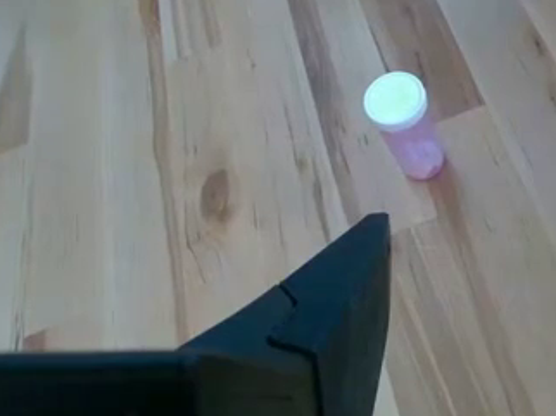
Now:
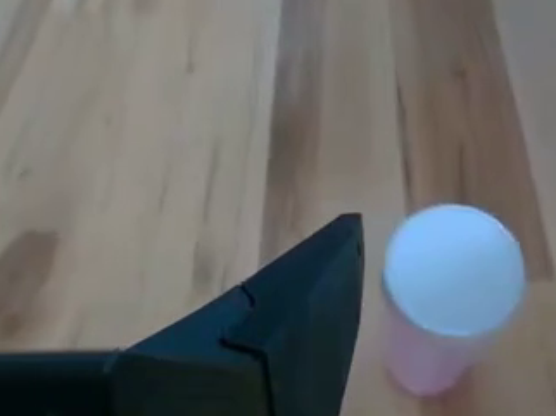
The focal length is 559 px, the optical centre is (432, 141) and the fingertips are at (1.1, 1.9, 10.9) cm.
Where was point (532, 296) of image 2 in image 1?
[474, 116]
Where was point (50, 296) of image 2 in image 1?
[234, 197]
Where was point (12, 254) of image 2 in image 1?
[208, 185]
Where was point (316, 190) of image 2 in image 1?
[344, 105]
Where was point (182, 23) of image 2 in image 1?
[238, 43]
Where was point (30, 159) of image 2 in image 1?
[194, 141]
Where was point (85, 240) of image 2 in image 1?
[238, 168]
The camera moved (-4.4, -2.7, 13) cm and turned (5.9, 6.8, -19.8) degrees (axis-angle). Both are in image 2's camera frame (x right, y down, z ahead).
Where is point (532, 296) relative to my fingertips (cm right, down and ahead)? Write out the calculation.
Same point in image 1: (474, 116)
Lens distortion: small
Corrected for the turn = (474, 116) rotated by (-5.9, -6.8, 19.8) degrees = (405, 177)
Shift in x = 405 - 532 = -127 px
Pixels from centre = 405 - 432 = -27 px
Depth = (focal length * move right - pixels from centre * move ahead) / shift = (559 * (-4.4) - (-27) * 13) / (-127) = (-2459.6 - (-351)) / (-127) = -2108.6 / (-127) = 16.6 cm
Right of the camera = (x - centre x) * depth / focal length = (532 - 432) * 16.6 / 559 = 3.0 cm
Down from the camera = (y - centre y) * depth / focal length = (296 - 141) * 16.6 / 559 = 4.6 cm
From the fingertips = (right, down, depth) - fingertips = (3.0, 4.6, 16.6) - (1.1, 1.9, 10.9) = (1.9, 2.7, 5.7) cm
Would closing now pinch that exact spot? no
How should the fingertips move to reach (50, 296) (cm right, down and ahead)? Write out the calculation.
Same point in image 1: (234, 197)
Lens distortion: small
Corrected for the turn = (234, 197) rotated by (-5.9, -6.8, 19.8) degrees = (136, 172)
Shift in y = 172 - 296 = -124 px
Pixels from centre = 172 - 141 = 31 px
Depth = (focal length * move down - pixels from centre * move ahead) / shift = (559 * (-2.7) - 31 * 13) / (-124) = (-1509.3 - 403) / (-124) = -1912.3 / (-124) = 15.4 cm
Right of the camera ~ -10.7 cm
Down from the camera ~ 4.3 cm
From the fingertips = (right, down, depth) - fingertips = (-10.7, 4.3, 15.4) - (1.1, 1.9, 10.9) = (-11.8, 2.4, 4.5) cm
Would closing now pinch that exact spot? no
